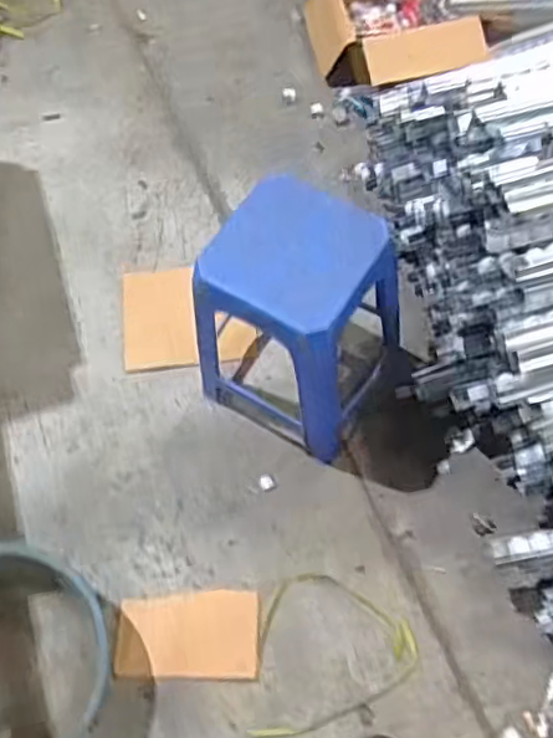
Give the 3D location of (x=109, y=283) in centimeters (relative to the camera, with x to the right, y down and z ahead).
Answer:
(-39.5, -20.0, 169.7)

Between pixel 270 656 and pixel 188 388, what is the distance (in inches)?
22.94

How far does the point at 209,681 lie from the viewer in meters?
1.241

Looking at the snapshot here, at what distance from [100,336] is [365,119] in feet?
2.902

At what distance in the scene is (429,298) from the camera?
156.9 cm

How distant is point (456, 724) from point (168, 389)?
0.859 meters

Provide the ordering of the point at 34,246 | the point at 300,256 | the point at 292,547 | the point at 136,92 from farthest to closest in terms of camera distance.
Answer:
the point at 136,92 → the point at 34,246 → the point at 292,547 → the point at 300,256

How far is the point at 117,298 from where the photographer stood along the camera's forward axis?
1.673m

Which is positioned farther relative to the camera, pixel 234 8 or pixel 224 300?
pixel 234 8

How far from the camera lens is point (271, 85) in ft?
6.647

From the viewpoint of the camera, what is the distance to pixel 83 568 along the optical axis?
1.346 metres

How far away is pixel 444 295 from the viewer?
4.676 feet

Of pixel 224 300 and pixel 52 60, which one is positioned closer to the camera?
pixel 224 300

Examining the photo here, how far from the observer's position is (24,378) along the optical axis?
5.223 feet

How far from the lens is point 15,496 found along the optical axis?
1.431 metres

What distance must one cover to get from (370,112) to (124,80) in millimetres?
734

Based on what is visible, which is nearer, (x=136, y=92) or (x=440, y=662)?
(x=440, y=662)

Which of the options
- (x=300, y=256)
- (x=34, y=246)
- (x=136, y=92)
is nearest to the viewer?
(x=300, y=256)

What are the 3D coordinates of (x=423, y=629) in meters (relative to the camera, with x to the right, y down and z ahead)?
(0.266, 0.473, 1.274)

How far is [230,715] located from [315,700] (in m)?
0.151

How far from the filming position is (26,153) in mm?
1966

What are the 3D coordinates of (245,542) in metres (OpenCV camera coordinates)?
(-0.061, 0.338, 1.372)

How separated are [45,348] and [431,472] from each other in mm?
903
